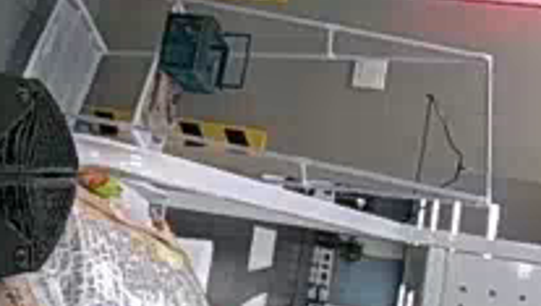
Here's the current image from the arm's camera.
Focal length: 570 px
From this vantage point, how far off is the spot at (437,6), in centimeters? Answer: 223.0 centimeters
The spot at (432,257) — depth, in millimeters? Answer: 492 millimeters
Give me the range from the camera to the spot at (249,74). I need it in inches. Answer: 89.6 inches
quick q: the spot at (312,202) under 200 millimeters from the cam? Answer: nope
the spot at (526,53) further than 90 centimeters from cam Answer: yep
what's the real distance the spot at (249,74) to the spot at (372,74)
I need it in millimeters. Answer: 482 millimeters
